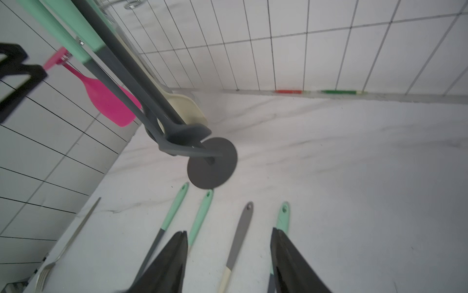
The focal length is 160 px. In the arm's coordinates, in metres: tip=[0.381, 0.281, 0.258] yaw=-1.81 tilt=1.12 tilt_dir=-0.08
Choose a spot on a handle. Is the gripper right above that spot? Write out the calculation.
Handle: pixel (182, 191)
Spot straight below the gripper: (270, 264)
Offset right in the picture: about -0.192 m
Offset up in the picture: about 0.139 m
Picture right, in the arm's axes = (cos(yaw), sin(yaw)) = (cos(-1.81), sin(-1.81)) = (-0.237, -0.972)
Picture up, in the arm's axes = (-sin(yaw), cos(yaw)) = (0.972, -0.237)
Move = offset right * picture right + offset up * picture up = -0.192 * (-0.237, -0.972) + 0.139 * (0.972, -0.237) = (0.181, 0.154) m
Goal = tip + move = (0.381, 0.281) + (0.181, 0.154) = (0.562, 0.435) m
Length of the move = sqrt(0.181^2 + 0.154^2) = 0.238 m
Lined up (within 0.02 m)? 0.238 >= 0.02, so no
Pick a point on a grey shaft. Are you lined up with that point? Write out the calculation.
Grey shaft: pixel (246, 217)
Spot straight below the gripper: (270, 264)
Offset right in the picture: about -0.038 m
Offset up in the picture: about 0.074 m
Picture right, in the arm's axes = (cos(yaw), sin(yaw)) = (cos(-1.81), sin(-1.81)) = (-0.237, -0.972)
Picture up, in the arm's axes = (-sin(yaw), cos(yaw)) = (0.972, -0.237)
Move = offset right * picture right + offset up * picture up = -0.038 * (-0.237, -0.972) + 0.074 * (0.972, -0.237) = (0.081, 0.019) m
Goal = tip + move = (0.381, 0.281) + (0.081, 0.019) = (0.462, 0.300) m
Length of the move = sqrt(0.081^2 + 0.019^2) = 0.083 m
Lined up (within 0.02 m)? 0.083 >= 0.02, so no
